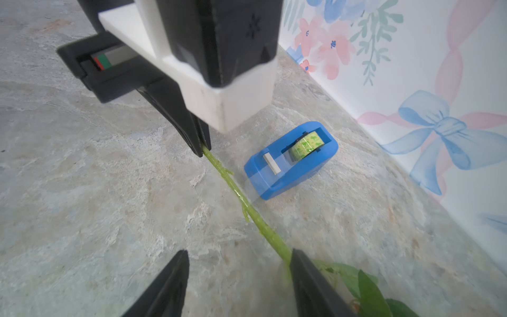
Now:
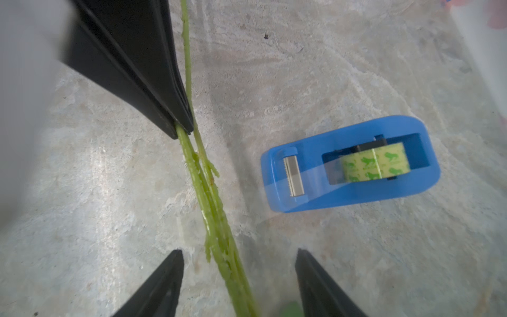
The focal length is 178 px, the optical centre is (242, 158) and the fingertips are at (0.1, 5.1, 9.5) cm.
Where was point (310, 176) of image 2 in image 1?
[279, 161]
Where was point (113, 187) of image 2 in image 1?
[138, 221]
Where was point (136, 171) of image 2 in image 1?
[156, 203]
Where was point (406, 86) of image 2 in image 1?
[306, 111]
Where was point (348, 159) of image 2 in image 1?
[295, 147]
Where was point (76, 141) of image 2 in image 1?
[94, 194]
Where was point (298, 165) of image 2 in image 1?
[271, 156]
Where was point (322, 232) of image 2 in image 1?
[297, 203]
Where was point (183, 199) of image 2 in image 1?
[199, 212]
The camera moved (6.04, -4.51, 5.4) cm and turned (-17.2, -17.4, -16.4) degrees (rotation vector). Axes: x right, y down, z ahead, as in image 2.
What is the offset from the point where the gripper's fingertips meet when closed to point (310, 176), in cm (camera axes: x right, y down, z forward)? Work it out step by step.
Match in image 1: (279, 161)
Lens distortion: small
Without the rotation = (279, 161) rotated by (17.2, 17.4, 16.4) degrees = (349, 124)
Disparity in y = 124 - 176 = -52 px
Pixels from centre = 124 - 158 = -34 px
Depth = (focal length * move down - pixels from centre * move ahead) / disparity = (178 * (-4.51) - (-34) * 5.4) / (-52) = (-802.78 - (-183.6)) / (-52) = -619.18 / (-52) = 11.9 cm
Right of the camera = (x - centre x) * depth / focal length = (310 - 242) * 11.9 / 178 = 4.5 cm
Down from the camera = (y - centre y) * depth / focal length = (176 - 158) * 11.9 / 178 = 1.2 cm
From the fingertips = (right, down, depth) - fingertips = (4.5, 1.2, 11.9) - (0.1, 5.1, 9.5) = (4.4, -3.9, 2.4) cm
Between the fingers? no
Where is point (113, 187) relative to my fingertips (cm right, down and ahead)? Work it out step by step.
Match in image 1: (138, 221)
Lens distortion: small
Without the rotation = (138, 221) rotated by (17.2, 17.4, 16.4) degrees = (199, 142)
Disparity in x = 199 - 113 = 86 px
Pixels from centre = 199 - 242 = -43 px
Depth = (focal length * move right - pixels from centre * move ahead) / disparity = (178 * 6.04 - (-43) * 5.4) / 86 = (1075.12 - (-232.2)) / 86 = 1307.32 / 86 = 15.2 cm
Right of the camera ≈ -11.1 cm
Down from the camera ≈ 2.3 cm
From the fingertips = (right, down, depth) - fingertips = (-11.1, 2.3, 15.2) - (0.1, 5.1, 9.5) = (-11.2, -2.8, 5.7) cm
Between the fingers? no
